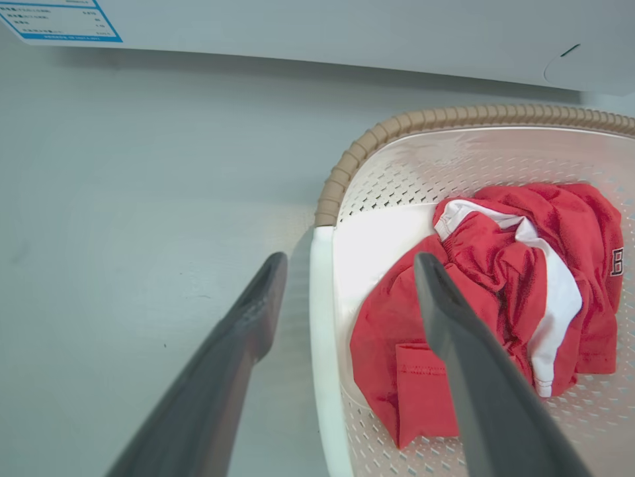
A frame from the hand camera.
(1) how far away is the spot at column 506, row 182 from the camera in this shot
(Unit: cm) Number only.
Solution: 24.2
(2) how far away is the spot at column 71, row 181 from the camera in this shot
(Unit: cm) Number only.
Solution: 25.1
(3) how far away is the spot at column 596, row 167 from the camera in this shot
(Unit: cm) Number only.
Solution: 22.5
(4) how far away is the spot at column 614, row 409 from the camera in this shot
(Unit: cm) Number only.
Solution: 20.7
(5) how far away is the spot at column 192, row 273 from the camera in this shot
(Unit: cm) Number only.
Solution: 25.1
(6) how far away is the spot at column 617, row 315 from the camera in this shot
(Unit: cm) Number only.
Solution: 23.2
